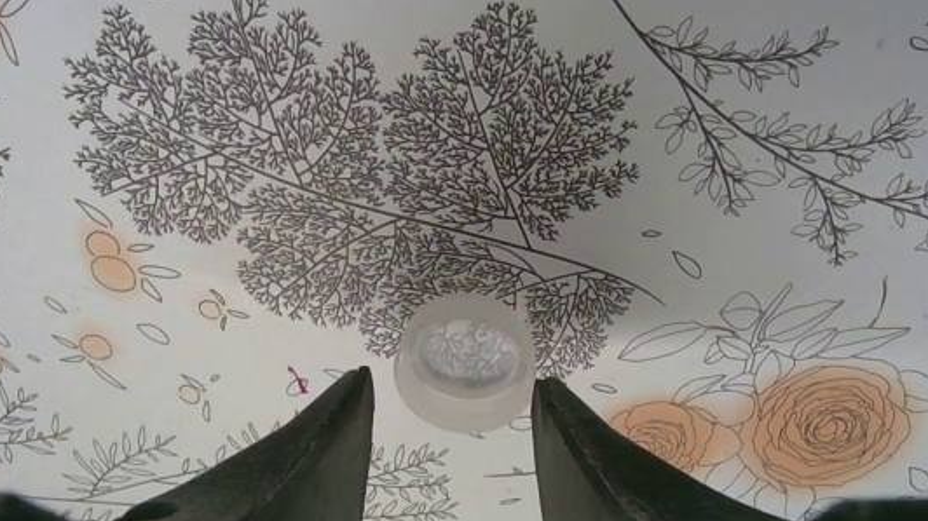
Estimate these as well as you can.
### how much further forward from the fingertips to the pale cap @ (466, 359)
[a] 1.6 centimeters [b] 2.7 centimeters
[a]

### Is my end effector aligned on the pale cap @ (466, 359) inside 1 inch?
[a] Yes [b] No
[a]

